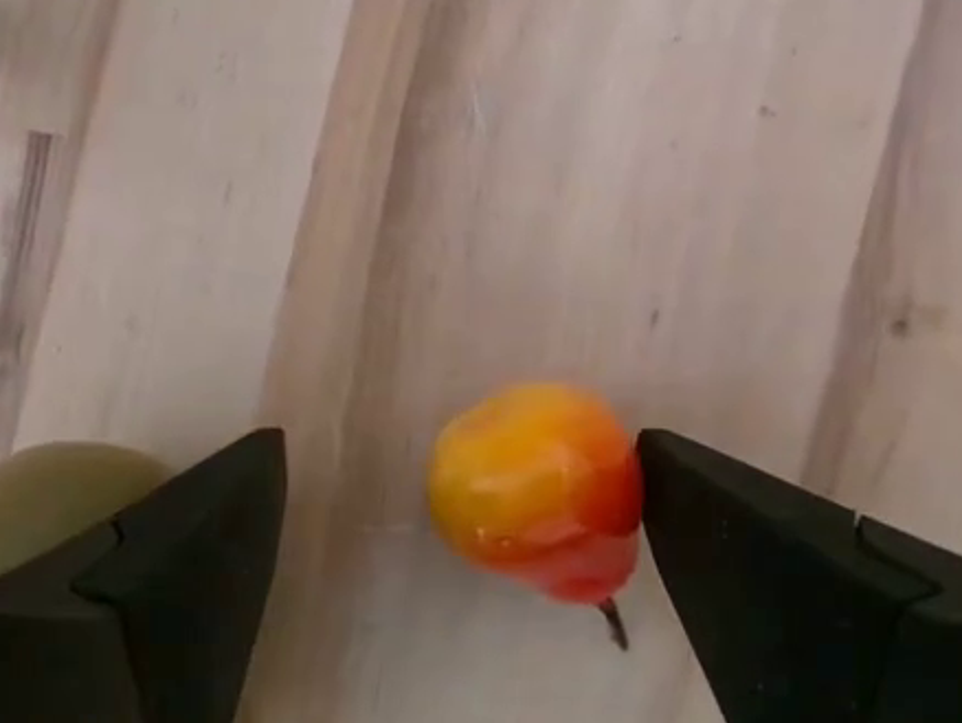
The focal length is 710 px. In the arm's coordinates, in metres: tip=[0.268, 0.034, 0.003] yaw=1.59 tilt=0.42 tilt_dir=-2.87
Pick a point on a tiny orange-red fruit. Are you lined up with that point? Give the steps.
Tiny orange-red fruit: pixel (534, 469)
Going straight down, the gripper lands at: (467, 466)
Offset right in the picture ≈ 0.009 m
Offset up in the picture ≈ 0.001 m
Picture right, in the arm's axes = (cos(yaw), sin(yaw)) = (cos(1.59), sin(1.59)) = (-0.019, 1.000)
Picture up, in the arm's axes = (-sin(yaw), cos(yaw)) = (-1.000, -0.019)
Move = offset right × picture right + offset up × picture up = 0.009 × (-0.019, 1.000) + 0.001 × (-1.000, -0.019) = (-0.001, 0.009) m
Target = tip + move = (0.268, 0.034) + (-0.001, 0.009) = (0.267, 0.043) m
Distance to move = √((-0.001)² + 0.009²) = 0.009 m
Lined up (within 0.02 m)? 0.009 < 0.02, so yes
